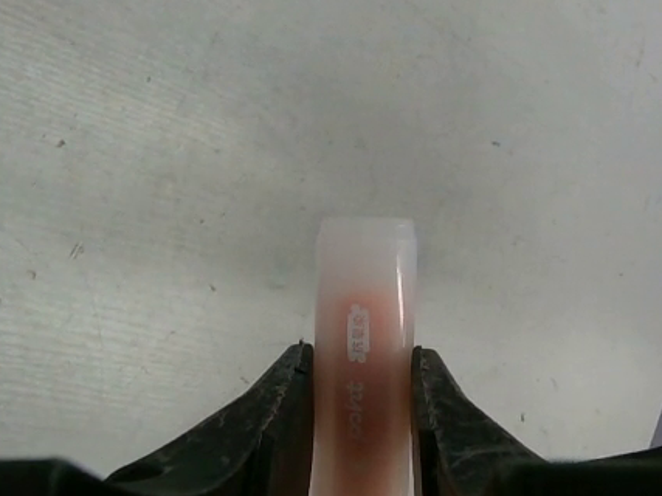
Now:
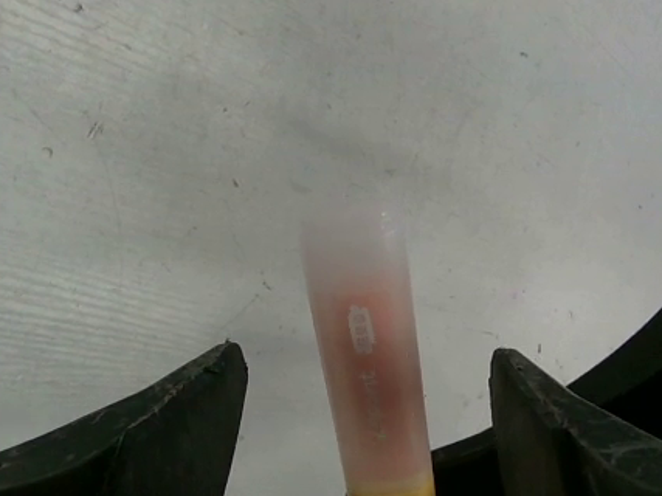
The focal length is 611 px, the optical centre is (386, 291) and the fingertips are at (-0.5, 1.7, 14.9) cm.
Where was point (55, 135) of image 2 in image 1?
[38, 259]
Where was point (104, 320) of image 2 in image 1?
[85, 424]
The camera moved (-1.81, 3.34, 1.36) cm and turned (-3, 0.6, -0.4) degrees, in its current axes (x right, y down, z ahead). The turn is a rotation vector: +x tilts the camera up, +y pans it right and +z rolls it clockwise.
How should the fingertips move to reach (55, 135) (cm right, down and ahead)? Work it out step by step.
Match in image 1: (38, 259)
Lens distortion: small
Corrected for the turn = (38, 259) rotated by (3, -0.6, 0.4) degrees = (28, 224)
Shift in y = 224 - 135 = 89 px
Pixels from centre = 224 - 291 = -67 px
Depth = (focal length * move down - pixels from centre * move ahead) / shift = (611 * 3.34 - (-67) * 1.36) / 89 = (2040.74 - (-91.12)) / 89 = 2131.86 / 89 = 24.0 cm
Right of the camera: about -13.2 cm
Down from the camera: about -6.2 cm
Offset = (right, down, depth) - fingertips = (-13.2, -6.2, 24.0) - (-0.5, 1.7, 14.9) = (-12.7, -7.9, 9.1) cm
Between the fingers? no
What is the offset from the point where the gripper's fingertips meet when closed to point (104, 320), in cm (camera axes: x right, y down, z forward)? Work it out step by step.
Match in image 1: (85, 424)
Lens distortion: small
Corrected for the turn = (85, 424) rotated by (3, -0.6, 0.4) degrees = (79, 389)
Shift in y = 389 - 320 = 69 px
Pixels from centre = 389 - 291 = 98 px
Depth = (focal length * move down - pixels from centre * move ahead) / shift = (611 * 3.34 - 98 * 1.36) / 69 = (2040.74 - 133.28) / 69 = 1907.46 / 69 = 27.6 cm
Right of the camera = (x - centre x) * depth / focal length = (104 - 386) * 27.6 / 611 = -12.7 cm
Down from the camera = (y - centre y) * depth / focal length = (320 - 291) * 27.6 / 611 = 1.3 cm
Offset = (right, down, depth) - fingertips = (-12.7, 1.3, 27.6) - (-0.5, 1.7, 14.9) = (-12.2, -0.4, 12.7) cm
Between the fingers? no
